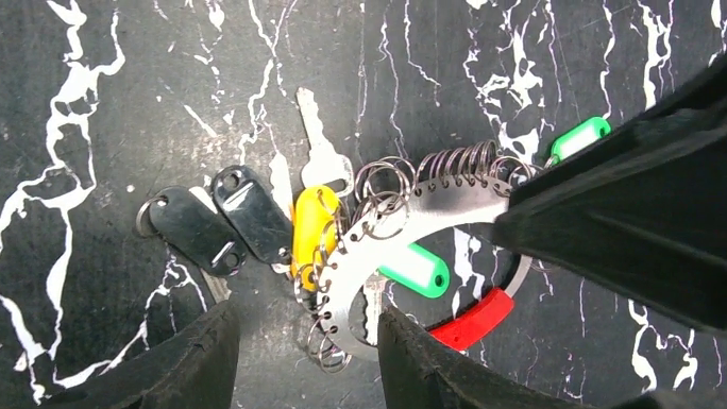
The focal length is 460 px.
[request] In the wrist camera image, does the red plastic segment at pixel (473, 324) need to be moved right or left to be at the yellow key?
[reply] left
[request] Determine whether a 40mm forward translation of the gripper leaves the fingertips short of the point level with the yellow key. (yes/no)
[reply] yes
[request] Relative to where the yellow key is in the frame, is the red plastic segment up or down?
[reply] down
